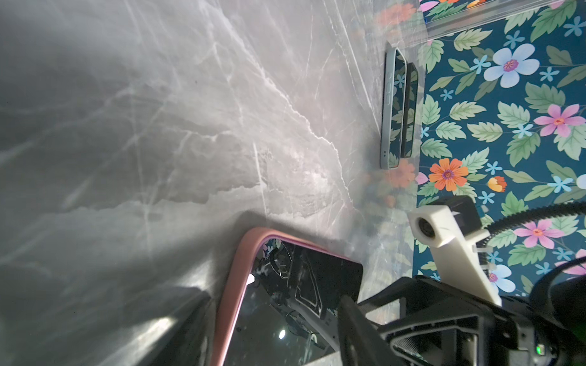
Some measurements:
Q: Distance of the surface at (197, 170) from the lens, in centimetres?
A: 8.7 cm
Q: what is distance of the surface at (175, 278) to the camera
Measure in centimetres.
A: 8.1 cm
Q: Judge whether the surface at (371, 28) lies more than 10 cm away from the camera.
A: yes
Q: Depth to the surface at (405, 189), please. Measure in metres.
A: 0.481 m
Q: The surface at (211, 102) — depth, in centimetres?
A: 9.0 cm
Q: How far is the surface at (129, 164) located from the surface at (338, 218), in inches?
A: 6.8 in
